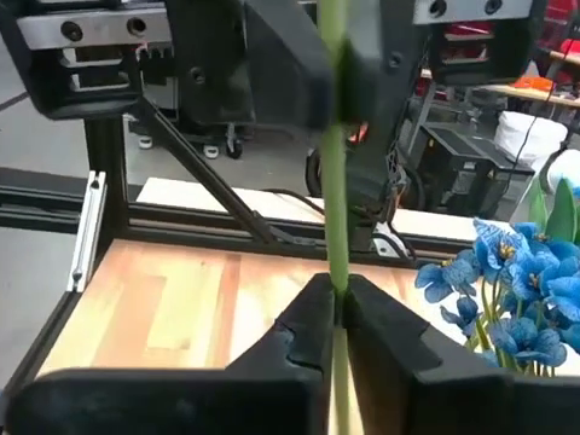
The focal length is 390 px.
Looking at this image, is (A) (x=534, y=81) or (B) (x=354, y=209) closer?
(B) (x=354, y=209)

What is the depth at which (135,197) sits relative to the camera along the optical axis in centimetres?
65.0

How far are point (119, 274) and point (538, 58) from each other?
440.1 centimetres

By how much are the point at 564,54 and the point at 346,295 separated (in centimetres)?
458.2

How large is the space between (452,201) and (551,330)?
224.7 cm

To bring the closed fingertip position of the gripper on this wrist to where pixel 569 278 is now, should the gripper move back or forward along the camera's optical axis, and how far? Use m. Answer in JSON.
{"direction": "forward", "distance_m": 0.042}

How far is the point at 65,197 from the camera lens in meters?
0.592

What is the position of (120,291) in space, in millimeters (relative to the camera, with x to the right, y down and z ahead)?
(-208, 92, 485)

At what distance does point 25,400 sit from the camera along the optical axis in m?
0.035

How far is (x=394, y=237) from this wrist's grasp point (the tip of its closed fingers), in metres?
0.545

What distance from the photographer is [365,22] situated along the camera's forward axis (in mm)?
75

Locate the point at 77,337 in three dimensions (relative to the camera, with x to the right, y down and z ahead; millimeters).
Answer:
(-227, 129, 422)

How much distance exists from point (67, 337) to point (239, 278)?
211mm

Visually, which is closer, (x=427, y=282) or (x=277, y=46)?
(x=277, y=46)

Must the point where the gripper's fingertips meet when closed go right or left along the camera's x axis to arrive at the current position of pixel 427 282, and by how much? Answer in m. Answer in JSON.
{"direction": "right", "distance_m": 0.057}

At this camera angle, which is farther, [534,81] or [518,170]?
[534,81]

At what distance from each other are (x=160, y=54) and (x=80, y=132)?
2946 millimetres

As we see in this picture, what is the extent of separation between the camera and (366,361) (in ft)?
0.263

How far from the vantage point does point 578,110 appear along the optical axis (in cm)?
295.7

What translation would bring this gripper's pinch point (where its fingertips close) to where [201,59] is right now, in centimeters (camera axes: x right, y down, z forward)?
(-4.2, -6.8, 1.2)

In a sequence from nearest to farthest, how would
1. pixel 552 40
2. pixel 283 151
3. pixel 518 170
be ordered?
pixel 518 170
pixel 283 151
pixel 552 40

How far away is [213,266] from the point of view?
0.551m

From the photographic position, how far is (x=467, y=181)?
2139 mm

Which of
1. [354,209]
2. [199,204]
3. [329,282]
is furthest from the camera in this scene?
[199,204]

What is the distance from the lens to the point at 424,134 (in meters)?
2.474

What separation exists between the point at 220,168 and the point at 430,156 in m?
1.322

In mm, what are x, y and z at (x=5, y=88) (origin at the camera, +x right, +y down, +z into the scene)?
(-2205, -998, 3083)
